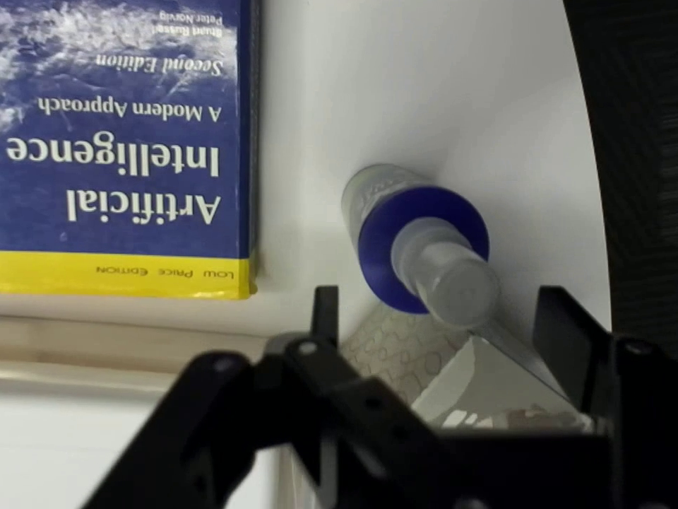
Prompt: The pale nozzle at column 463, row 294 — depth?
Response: 14.3 cm

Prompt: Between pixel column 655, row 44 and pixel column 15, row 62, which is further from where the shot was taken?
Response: pixel column 655, row 44

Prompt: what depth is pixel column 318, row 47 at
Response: 30.4 cm

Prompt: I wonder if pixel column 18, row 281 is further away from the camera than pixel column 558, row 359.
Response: yes

